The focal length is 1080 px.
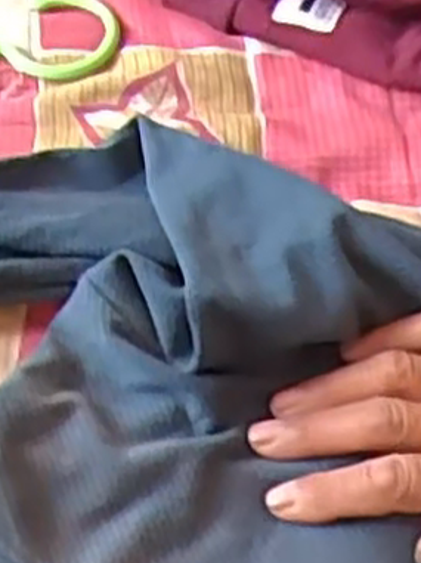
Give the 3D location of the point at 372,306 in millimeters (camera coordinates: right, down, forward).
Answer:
(66, 10, 444)

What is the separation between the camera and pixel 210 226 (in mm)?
440

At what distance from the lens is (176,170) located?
460mm

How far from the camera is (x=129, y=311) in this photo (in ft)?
1.425

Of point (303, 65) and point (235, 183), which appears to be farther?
point (303, 65)

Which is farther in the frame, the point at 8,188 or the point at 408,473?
the point at 8,188

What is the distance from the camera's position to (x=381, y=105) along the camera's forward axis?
51.6 cm

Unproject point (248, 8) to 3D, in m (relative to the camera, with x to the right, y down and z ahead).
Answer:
(0.019, -0.134, 0.534)

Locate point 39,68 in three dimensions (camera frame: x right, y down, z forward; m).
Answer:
(-0.084, -0.104, 0.527)

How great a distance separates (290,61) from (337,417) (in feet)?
0.650

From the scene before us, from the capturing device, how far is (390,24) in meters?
0.523

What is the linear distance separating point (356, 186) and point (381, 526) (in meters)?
0.158

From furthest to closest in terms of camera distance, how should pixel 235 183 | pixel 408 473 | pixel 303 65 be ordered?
1. pixel 303 65
2. pixel 235 183
3. pixel 408 473

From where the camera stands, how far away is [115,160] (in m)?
0.482

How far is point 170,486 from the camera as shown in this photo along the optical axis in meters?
0.404

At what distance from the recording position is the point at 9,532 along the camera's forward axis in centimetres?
38.8

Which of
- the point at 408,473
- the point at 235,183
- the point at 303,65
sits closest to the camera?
the point at 408,473

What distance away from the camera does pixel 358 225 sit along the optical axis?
0.439 metres

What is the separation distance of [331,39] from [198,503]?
0.246 meters

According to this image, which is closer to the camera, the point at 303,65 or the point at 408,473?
the point at 408,473

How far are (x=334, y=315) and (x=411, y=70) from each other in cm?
15.2

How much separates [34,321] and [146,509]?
9.9 cm

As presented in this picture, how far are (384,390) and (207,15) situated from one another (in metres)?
0.223
